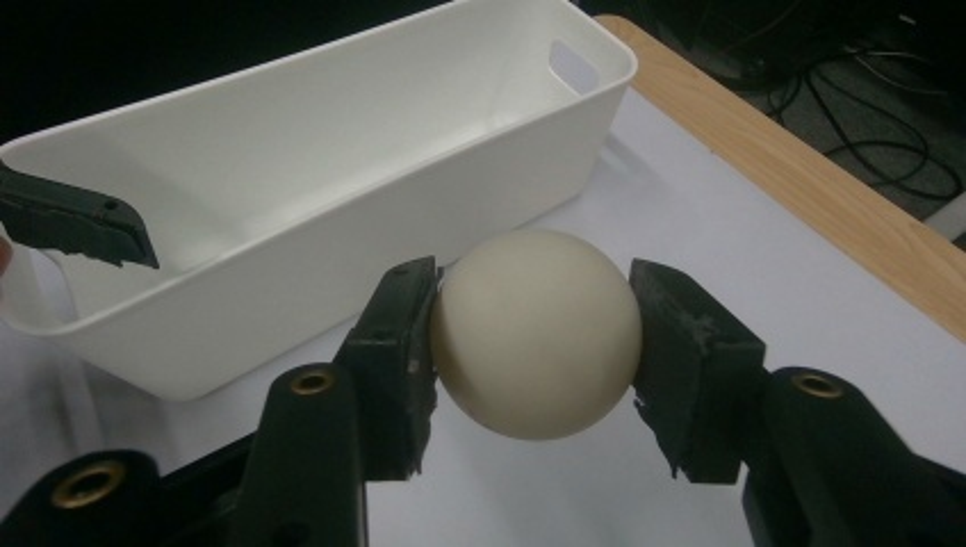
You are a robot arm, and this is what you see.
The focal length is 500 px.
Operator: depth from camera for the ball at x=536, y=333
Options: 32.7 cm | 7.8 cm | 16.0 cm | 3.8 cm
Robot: 7.8 cm
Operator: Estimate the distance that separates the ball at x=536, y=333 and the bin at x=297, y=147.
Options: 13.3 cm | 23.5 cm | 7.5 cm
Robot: 23.5 cm
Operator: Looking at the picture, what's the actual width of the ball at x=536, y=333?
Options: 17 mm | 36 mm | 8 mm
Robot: 36 mm
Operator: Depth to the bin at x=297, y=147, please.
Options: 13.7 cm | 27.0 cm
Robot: 27.0 cm
